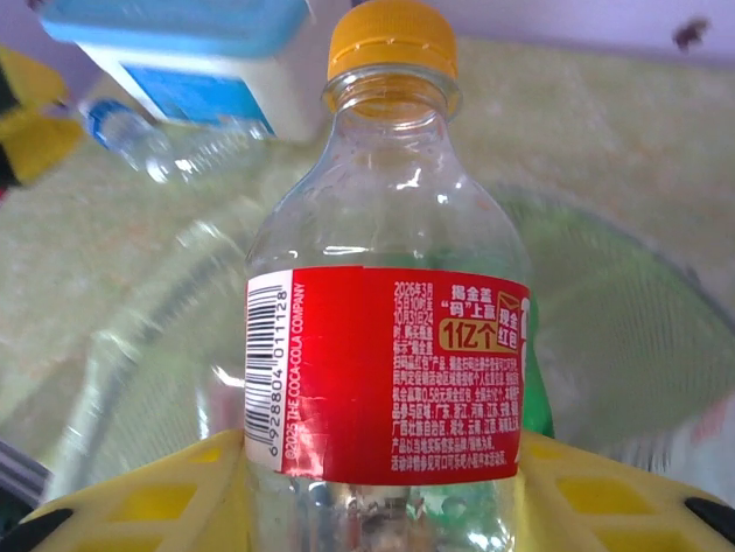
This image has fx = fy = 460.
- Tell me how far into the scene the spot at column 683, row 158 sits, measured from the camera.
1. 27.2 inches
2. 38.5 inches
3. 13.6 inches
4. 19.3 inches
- 4.
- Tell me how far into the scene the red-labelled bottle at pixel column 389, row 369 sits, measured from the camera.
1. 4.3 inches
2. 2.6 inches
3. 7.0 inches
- 2.
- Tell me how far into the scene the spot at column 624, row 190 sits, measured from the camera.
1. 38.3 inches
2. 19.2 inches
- 2.
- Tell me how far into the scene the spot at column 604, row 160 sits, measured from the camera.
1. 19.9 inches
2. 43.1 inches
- 1.
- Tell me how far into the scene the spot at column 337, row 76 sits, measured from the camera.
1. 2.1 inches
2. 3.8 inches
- 2.
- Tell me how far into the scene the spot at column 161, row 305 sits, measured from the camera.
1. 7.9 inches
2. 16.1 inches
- 1.
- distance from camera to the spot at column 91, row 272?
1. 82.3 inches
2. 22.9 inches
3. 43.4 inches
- 2.
